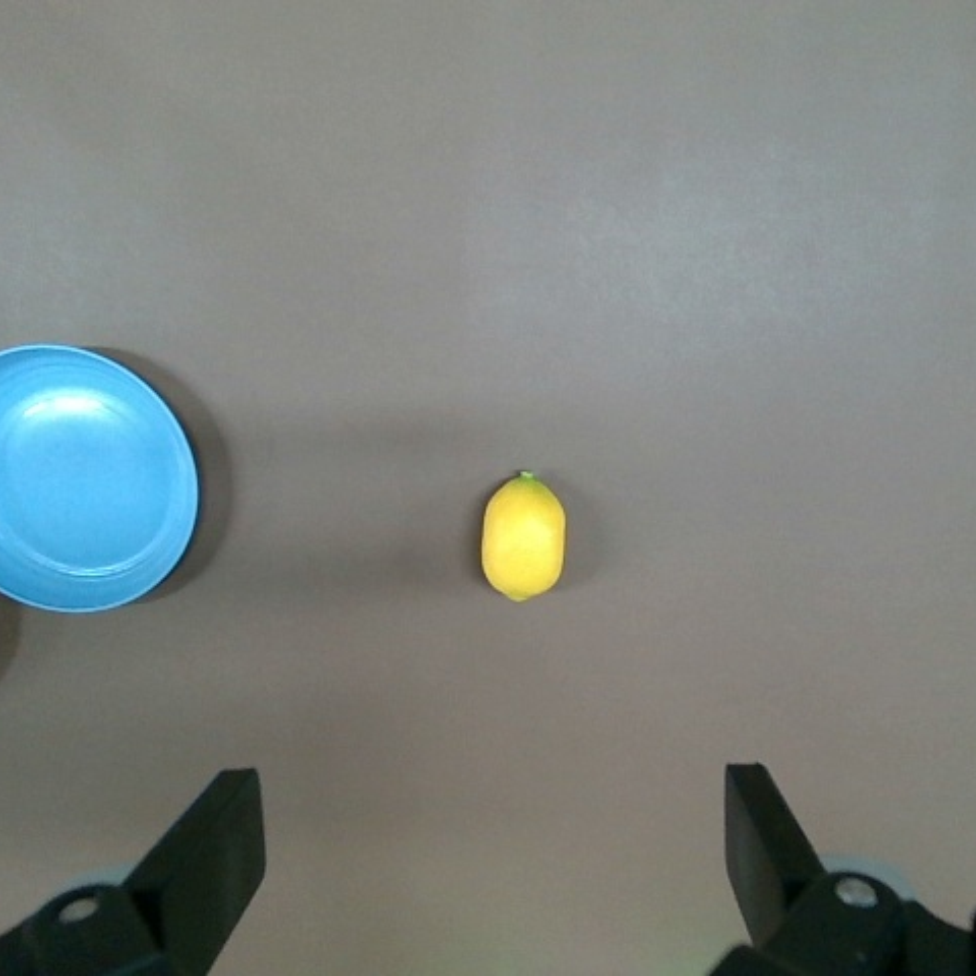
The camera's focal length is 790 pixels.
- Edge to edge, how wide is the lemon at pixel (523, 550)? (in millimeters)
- I'd estimate 58 mm.
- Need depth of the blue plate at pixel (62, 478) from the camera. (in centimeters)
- It's roughly 59.1 cm from the lens.
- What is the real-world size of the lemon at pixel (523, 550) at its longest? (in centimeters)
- Probably 9.1 cm.
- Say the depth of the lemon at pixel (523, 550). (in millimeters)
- Roughly 544 mm.
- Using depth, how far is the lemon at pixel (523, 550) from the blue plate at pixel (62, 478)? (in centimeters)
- ~35.8 cm
